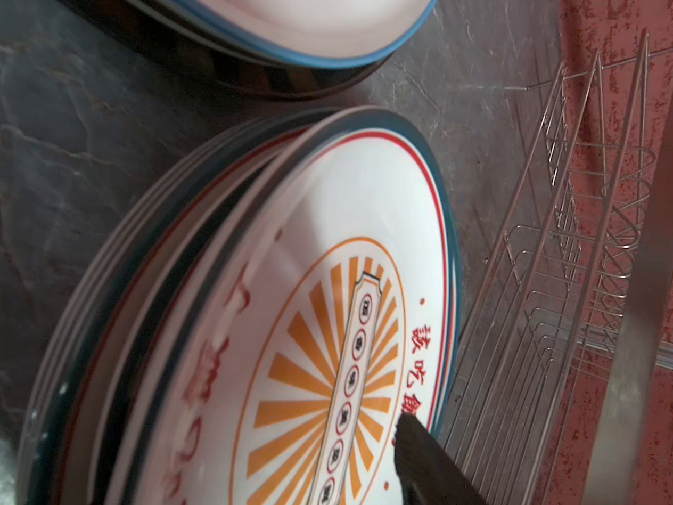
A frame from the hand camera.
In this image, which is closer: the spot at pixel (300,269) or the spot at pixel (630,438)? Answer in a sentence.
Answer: Measured from the camera, the closer of the spot at pixel (300,269) and the spot at pixel (630,438) is the spot at pixel (300,269).
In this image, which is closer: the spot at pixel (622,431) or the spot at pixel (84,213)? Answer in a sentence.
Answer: Measured from the camera, the closer of the spot at pixel (622,431) and the spot at pixel (84,213) is the spot at pixel (84,213).
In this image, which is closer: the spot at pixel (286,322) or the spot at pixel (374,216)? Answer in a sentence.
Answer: Measured from the camera, the closer of the spot at pixel (286,322) and the spot at pixel (374,216) is the spot at pixel (286,322).
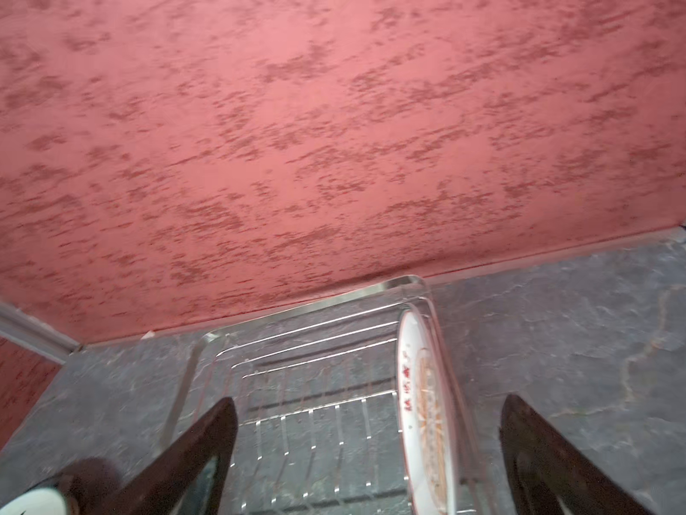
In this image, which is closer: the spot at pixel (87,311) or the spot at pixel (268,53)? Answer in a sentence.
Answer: Measured from the camera, the closer of the spot at pixel (87,311) and the spot at pixel (268,53) is the spot at pixel (268,53).
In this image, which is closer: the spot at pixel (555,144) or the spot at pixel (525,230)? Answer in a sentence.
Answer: Measured from the camera, the closer of the spot at pixel (555,144) and the spot at pixel (525,230) is the spot at pixel (555,144).
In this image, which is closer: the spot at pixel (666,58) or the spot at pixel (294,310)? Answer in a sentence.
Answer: Measured from the camera, the closer of the spot at pixel (666,58) and the spot at pixel (294,310) is the spot at pixel (666,58).
